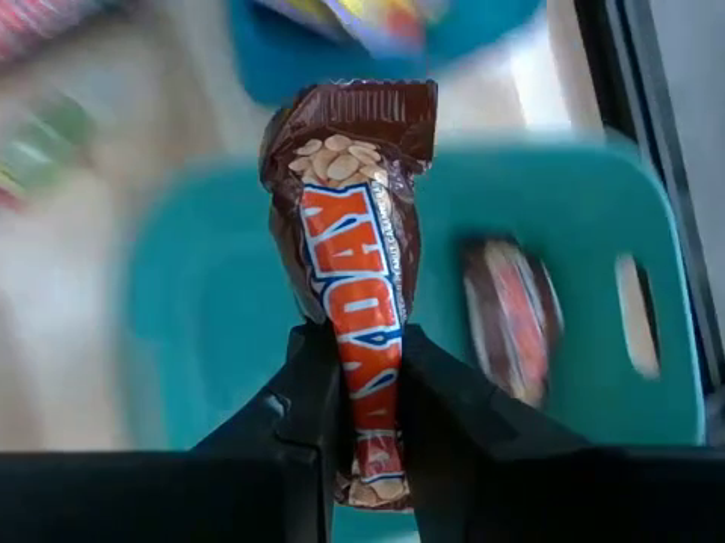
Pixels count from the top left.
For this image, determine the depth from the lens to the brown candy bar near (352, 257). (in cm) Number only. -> 9.1
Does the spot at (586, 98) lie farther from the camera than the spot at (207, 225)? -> yes
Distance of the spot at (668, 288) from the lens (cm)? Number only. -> 20.4
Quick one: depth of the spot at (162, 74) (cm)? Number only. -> 21.6
